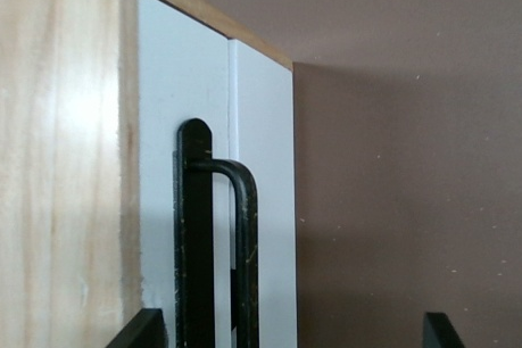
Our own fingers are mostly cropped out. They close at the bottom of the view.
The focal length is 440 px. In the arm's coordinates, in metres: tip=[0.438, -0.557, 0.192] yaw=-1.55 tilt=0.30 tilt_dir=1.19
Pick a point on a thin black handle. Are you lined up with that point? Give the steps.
Thin black handle: pixel (196, 163)
Where the gripper would land: (378, 252)
Offset right in the picture: about -0.060 m
Offset up in the picture: about 0.069 m
Picture right, in the arm's axes = (cos(yaw), sin(yaw)) = (cos(-1.55), sin(-1.55)) = (0.021, -1.000)
Picture up, in the arm's axes = (-sin(yaw), cos(yaw)) = (1.000, 0.021)
Move = offset right * picture right + offset up * picture up = -0.060 * (0.021, -1.000) + 0.069 * (1.000, 0.021) = (0.068, 0.061) m
Target = tip + move = (0.438, -0.557) + (0.068, 0.061) = (0.506, -0.496) m
Length of the move = sqrt(0.068^2 + 0.061^2) = 0.091 m
Lined up (within 0.02 m)? 0.091 >= 0.02, so no
